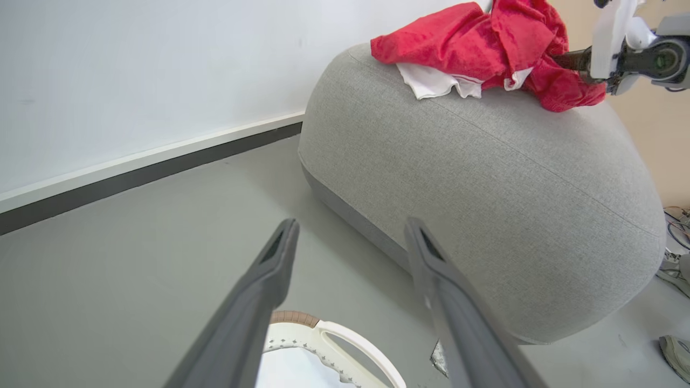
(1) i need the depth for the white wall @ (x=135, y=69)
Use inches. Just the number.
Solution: 15.5
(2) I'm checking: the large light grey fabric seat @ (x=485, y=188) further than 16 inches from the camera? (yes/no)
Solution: No
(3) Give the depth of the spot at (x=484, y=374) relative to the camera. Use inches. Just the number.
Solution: 2.2
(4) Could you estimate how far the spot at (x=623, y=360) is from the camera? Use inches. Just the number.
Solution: 21.4
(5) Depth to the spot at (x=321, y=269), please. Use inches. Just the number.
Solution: 19.6
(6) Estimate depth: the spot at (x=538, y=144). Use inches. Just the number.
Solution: 12.7
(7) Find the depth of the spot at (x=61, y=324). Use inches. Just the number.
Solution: 12.7
